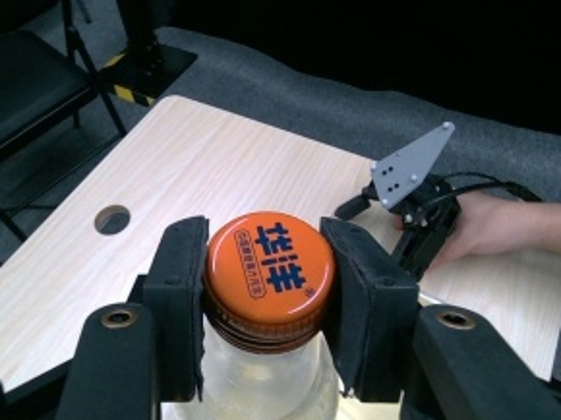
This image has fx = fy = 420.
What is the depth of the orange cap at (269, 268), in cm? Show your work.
Physical size ~ 3.1 cm
Endpoints: (269, 211), (269, 351)
Size in pixels = 351 - 211 = 140 px
Distance from the camera = focal length * physical size / size in pixels = 420 * 3.1 / 140 = 9.3 cm
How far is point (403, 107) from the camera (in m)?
1.45
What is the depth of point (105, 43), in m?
1.92
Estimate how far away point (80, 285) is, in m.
0.51
